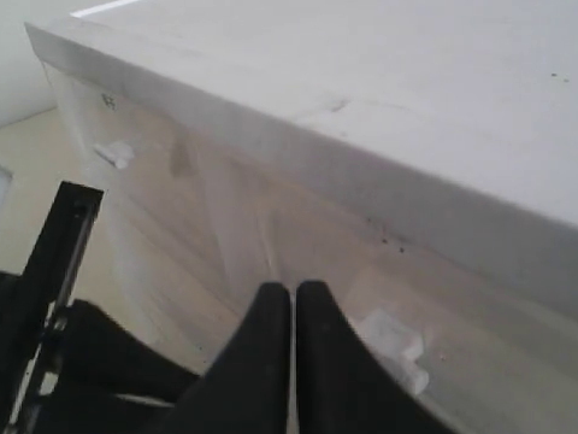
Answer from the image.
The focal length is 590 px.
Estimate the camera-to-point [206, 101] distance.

About 158mm.

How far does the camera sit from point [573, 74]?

Somewhere near 133mm.

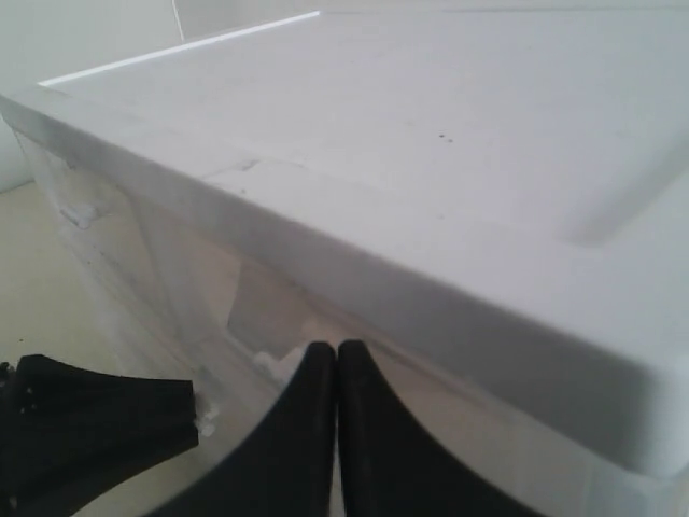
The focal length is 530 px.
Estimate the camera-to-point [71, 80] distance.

About 267mm.

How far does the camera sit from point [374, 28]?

Somewhere near 288mm.

